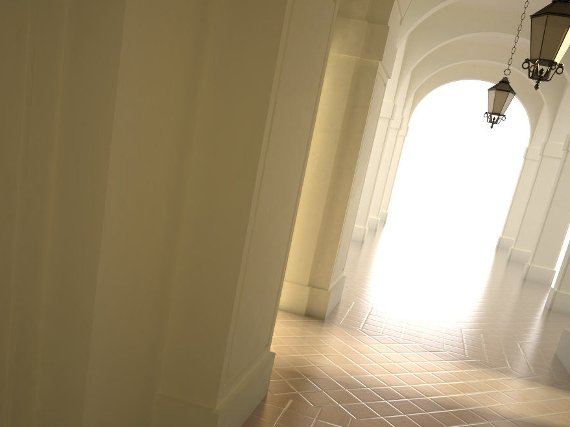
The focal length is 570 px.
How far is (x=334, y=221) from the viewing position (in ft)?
26.8

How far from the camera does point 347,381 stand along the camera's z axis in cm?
601

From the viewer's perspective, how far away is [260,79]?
12.0ft

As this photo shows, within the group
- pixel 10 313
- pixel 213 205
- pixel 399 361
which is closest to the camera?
pixel 10 313

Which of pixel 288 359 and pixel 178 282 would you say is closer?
pixel 178 282

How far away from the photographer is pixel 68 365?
9.88ft

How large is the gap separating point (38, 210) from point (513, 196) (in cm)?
2288

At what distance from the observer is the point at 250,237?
3.91 m

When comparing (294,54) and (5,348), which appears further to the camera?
(294,54)

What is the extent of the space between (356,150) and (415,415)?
3.85 metres

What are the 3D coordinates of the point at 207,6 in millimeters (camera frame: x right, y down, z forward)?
(-461, -1212, 3623)

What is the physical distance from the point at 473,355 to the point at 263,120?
567 centimetres

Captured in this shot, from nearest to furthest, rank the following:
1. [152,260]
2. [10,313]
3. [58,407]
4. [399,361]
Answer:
[10,313] < [58,407] < [152,260] < [399,361]

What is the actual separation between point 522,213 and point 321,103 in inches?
553

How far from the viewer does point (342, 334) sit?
7694 mm

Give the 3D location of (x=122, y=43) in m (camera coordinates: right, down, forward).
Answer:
(-0.76, -0.78, 2.80)

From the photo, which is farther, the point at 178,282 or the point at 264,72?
the point at 178,282

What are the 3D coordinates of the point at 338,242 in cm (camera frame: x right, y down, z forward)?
(77, 41, 816)

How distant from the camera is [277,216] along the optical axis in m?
4.44

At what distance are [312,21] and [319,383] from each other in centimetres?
347

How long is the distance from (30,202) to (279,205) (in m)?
2.02

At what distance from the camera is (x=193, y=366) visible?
3.92 m

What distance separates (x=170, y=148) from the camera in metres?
3.48
